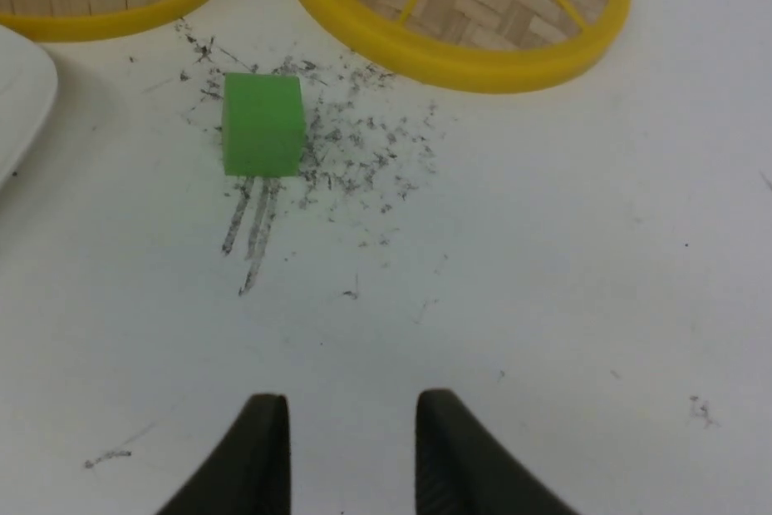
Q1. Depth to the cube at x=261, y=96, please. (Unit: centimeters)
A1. 34 centimeters.

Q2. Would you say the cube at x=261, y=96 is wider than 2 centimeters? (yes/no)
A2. Yes.

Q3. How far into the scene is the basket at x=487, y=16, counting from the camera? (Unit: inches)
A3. 16 inches.

